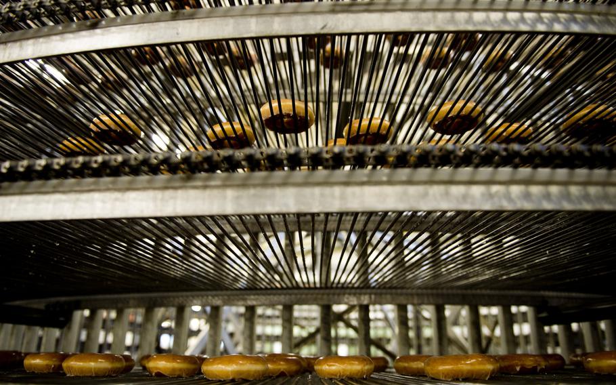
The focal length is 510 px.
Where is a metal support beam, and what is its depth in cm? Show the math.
Position in the image: (149, 331)
Opposite edges: (143, 354), (154, 308)
Apparent size = √((154 − 143)² + (354 − 308)²) = 47 px
Real size ≈ 14.0 cm
Depth = focal length × real size / apparent size = 510 × 14.0 / 47 = 151.9 cm
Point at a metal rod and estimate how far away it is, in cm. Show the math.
Position in the image: (402, 329)
Opposite edges: (401, 305), (403, 355)
Apparent size = √((403 − 401)² + (355 − 305)²) = 50 px
Real size ≈ 14.0 cm
Depth = focal length × real size / apparent size = 510 × 14.0 / 50 = 142.8 cm
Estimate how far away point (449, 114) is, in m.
0.937
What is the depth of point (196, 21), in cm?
77.1
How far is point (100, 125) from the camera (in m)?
0.940
